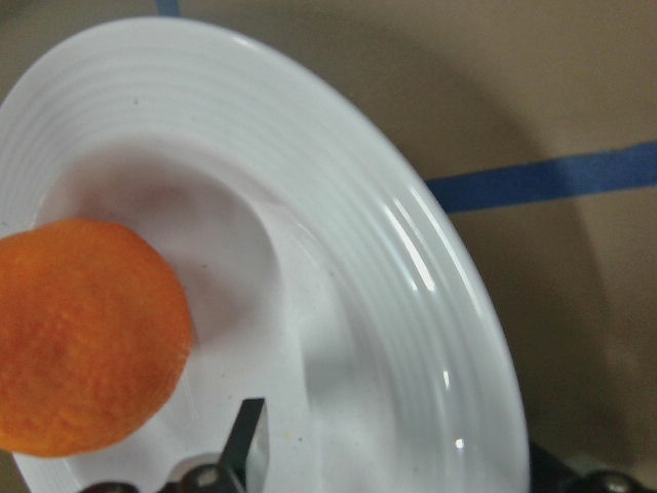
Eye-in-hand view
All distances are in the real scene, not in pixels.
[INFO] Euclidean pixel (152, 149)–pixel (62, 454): 9cm.
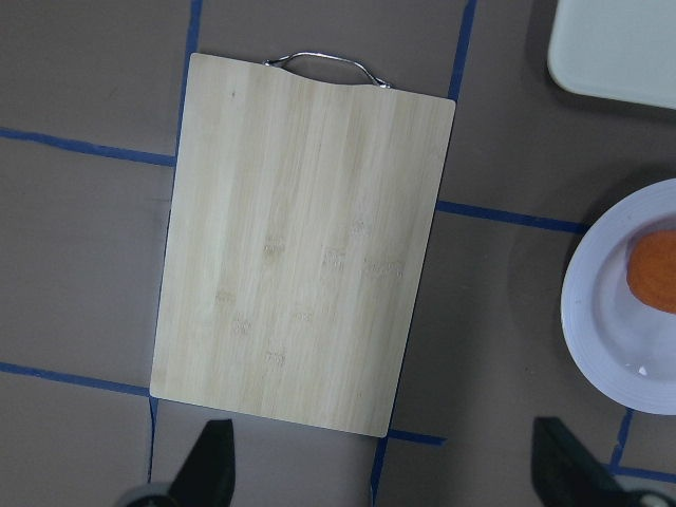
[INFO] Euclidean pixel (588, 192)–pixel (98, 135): 46cm.
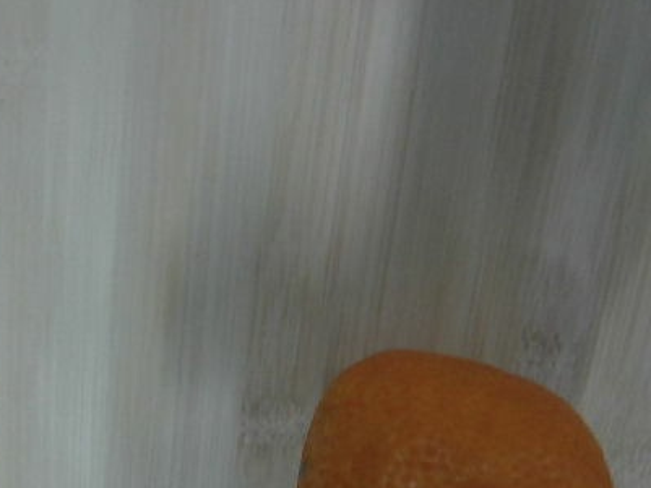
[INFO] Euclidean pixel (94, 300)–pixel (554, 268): 13cm.
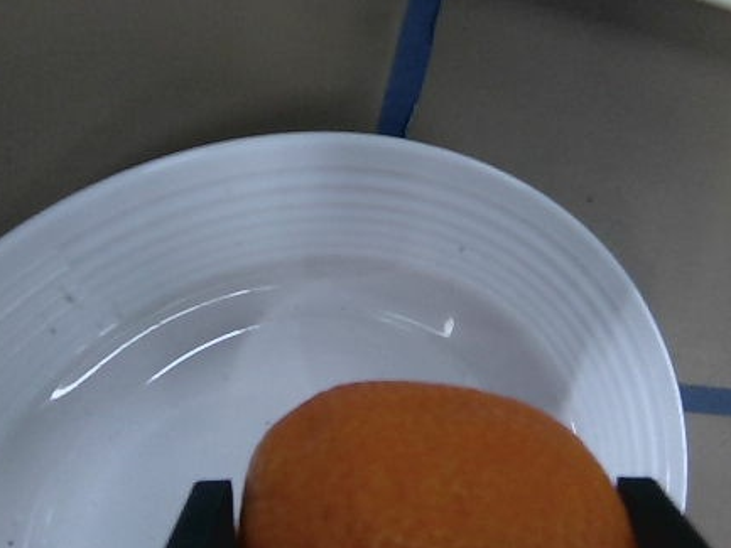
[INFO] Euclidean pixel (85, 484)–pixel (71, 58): 10cm.
